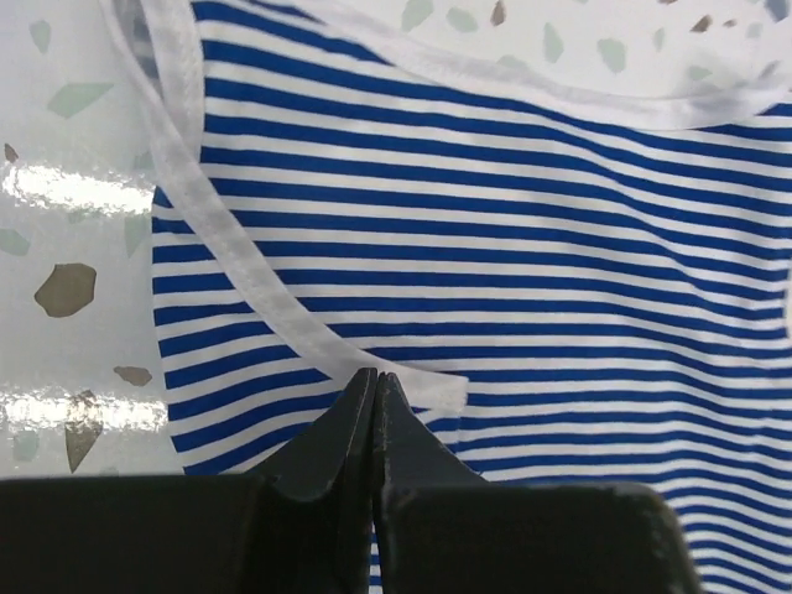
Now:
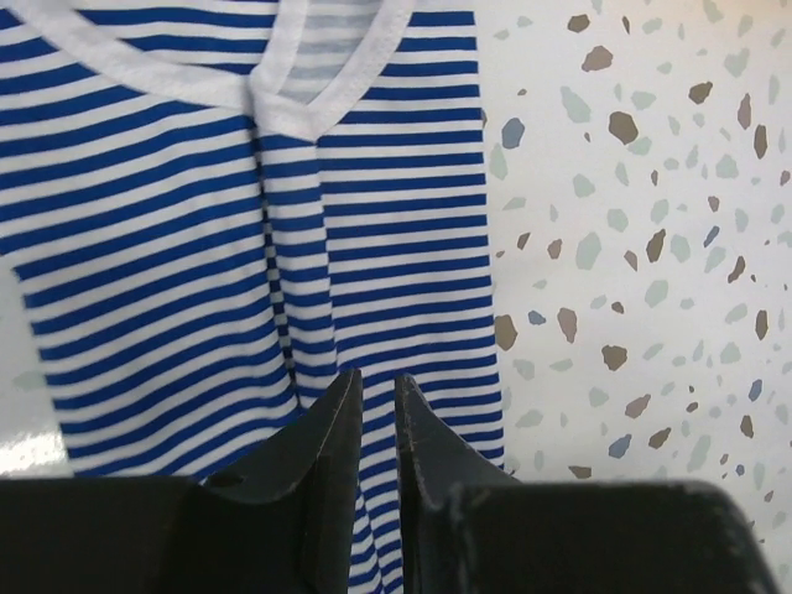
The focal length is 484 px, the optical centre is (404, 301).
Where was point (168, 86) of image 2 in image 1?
[444, 402]
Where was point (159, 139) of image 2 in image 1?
hidden
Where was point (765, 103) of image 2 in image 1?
out of view
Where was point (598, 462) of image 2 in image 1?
out of view
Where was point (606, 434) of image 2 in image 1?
out of view
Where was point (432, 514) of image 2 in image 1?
on the gripper
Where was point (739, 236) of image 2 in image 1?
out of view
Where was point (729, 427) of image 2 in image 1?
out of view
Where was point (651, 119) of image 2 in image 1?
out of view
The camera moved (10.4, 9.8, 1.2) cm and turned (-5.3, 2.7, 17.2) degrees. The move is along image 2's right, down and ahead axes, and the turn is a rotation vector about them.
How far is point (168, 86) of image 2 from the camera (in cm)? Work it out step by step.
In image 1: (444, 402)
Lens distortion: small
With the camera's turn undone = (444, 402) rotated by (5.3, -2.7, -17.2) degrees = (442, 344)
Shift in x = 442 − 168 = 274 px
Pixels from centre = 442 − 404 = 38 px
Depth = (focal length × move right − pixels from centre × move ahead) ÷ shift = (484 × 10.4 − 38 × 1.2) ÷ 274 = (5033.6 − 45.6) ÷ 274 = 4988 ÷ 274 = 18.2 cm
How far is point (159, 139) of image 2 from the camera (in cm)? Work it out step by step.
In image 1: hidden, so can't triangulate
Depth ≈ 18.0 cm
